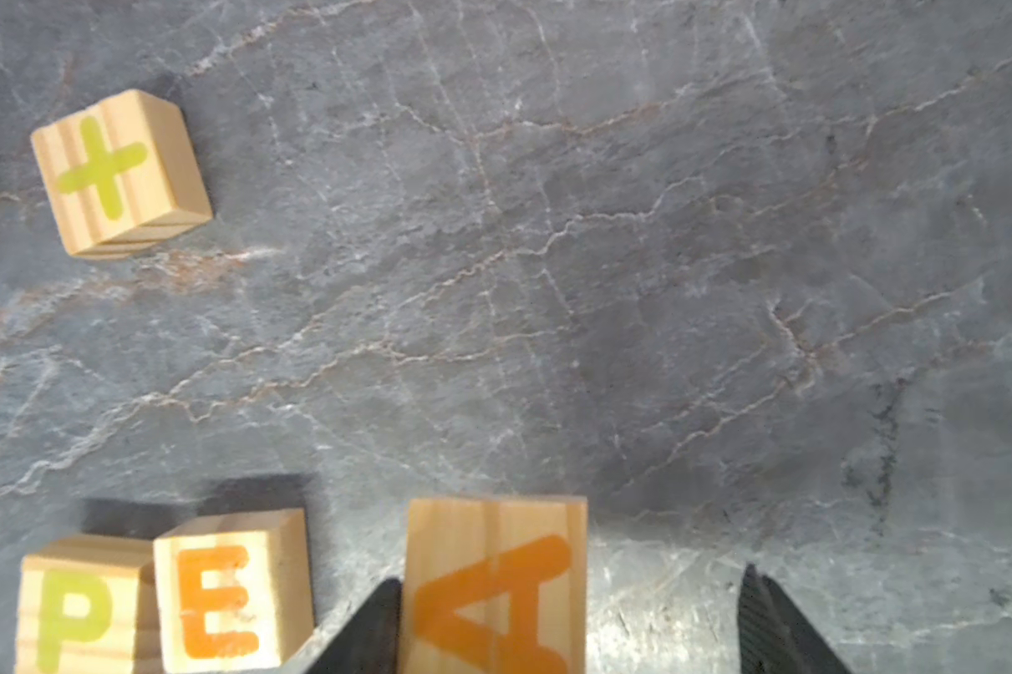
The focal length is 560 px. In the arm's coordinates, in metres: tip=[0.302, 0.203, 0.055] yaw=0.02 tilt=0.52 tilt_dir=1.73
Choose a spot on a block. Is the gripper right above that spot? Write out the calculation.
Block: pixel (496, 554)
Spot straight below the gripper: (571, 616)
Error right in the picture: about -0.011 m
Error up in the picture: about 0.014 m
Picture right, in the arm's axes = (cos(yaw), sin(yaw)) = (cos(0.02), sin(0.02)) = (1.000, 0.020)
Picture up, in the arm's axes = (-sin(yaw), cos(yaw)) = (-0.020, 1.000)
Move = error right * picture right + error up * picture up = -0.011 * (1.000, 0.020) + 0.014 * (-0.020, 1.000) = (-0.011, 0.014) m
Goal = tip + move = (0.302, 0.203) + (-0.011, 0.014) = (0.291, 0.217) m
Distance to move = sqrt((-0.011)^2 + 0.014^2) = 0.018 m
Lined up (within 0.02 m)? 0.018 < 0.02, so yes
